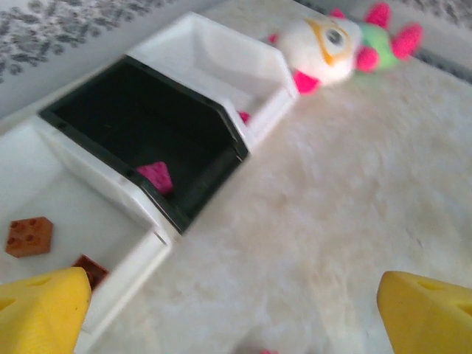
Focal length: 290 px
depth check: the black bin seen at column 131, row 116 vs the pink brick seen at column 156, row 172, which is farther the black bin
Along its longest axis, how long is the black bin seen at column 131, row 116? 179 millimeters
